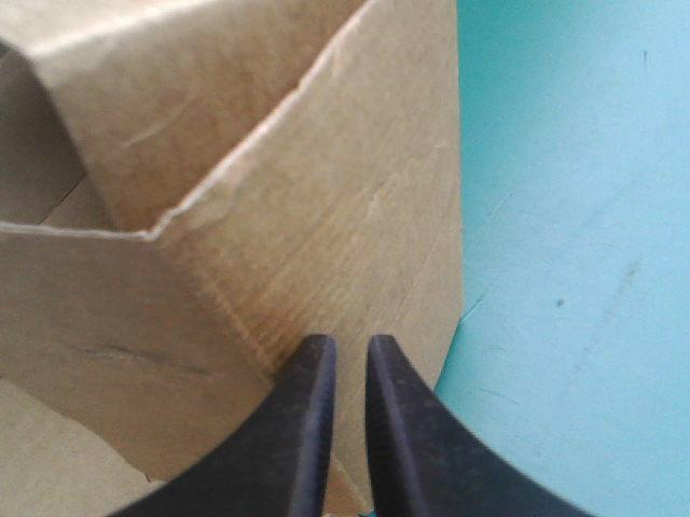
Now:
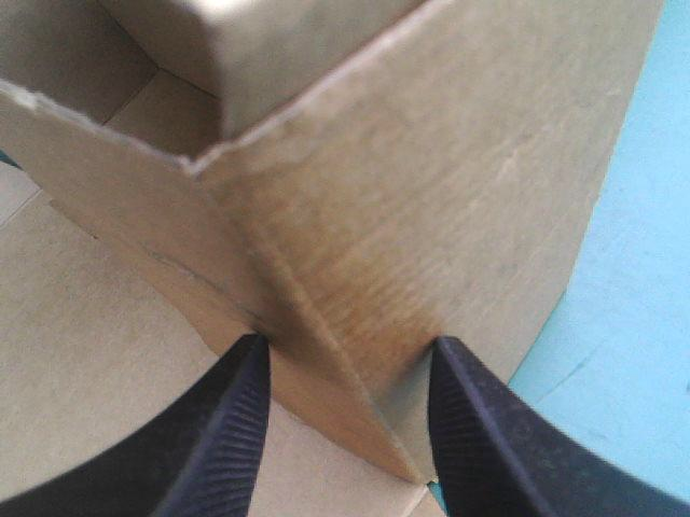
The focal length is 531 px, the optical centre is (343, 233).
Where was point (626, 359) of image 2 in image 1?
[519, 289]
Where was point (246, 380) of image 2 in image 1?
on the gripper
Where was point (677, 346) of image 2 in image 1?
[556, 273]
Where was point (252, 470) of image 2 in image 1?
on the gripper
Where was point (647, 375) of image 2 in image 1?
[535, 299]
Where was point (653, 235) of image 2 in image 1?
[532, 193]
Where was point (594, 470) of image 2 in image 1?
on the gripper
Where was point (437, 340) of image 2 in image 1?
on the gripper
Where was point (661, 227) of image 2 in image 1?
[537, 187]
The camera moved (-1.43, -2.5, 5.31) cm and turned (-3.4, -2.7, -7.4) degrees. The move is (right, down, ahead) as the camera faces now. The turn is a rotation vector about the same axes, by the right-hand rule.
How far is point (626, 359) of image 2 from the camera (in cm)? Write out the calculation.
In image 1: (519, 289)
Lens distortion: small
With the camera's turn undone = (519, 289) rotated by (3.4, 2.7, 7.4) degrees = (539, 282)
Disparity in x = 539 - 626 = -87 px
Pixels from centre = 539 - 343 = 196 px
Depth = (focal length * move right - pixels from centre * move ahead) / disparity = (531 * (-1.43) - 196 * 5.31) / (-87) = (-759.33 - 1040.76) / (-87) = -1800.09 / (-87) = 20.7 cm
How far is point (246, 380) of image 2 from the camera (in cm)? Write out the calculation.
In image 1: it moves with the camera, so can't triangulate
Depth ≈ 9.6 cm
